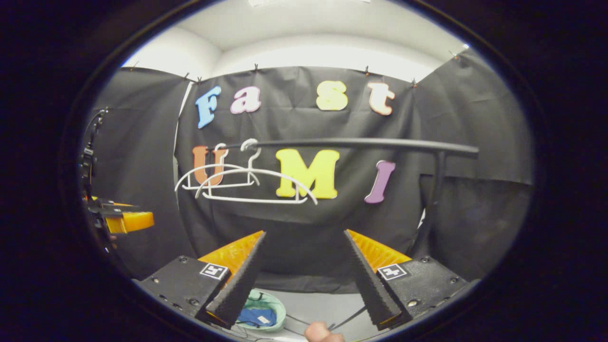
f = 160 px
Not the pixel distance, the real one: how far is point (357, 195) from point (368, 207)? Answer in a sentence.
=> My estimate is 4.6 inches.
What's the depth of point (355, 127) in this frame? Answer in a sentence.
=> Its depth is about 30.8 inches.
Tell me the distance from the camera to point (368, 207). Tell me briefly.
=> Roughly 31.4 inches.
dist point (355, 127) to point (325, 177)? Tell me briefly.
=> Estimated: 14.3 inches.
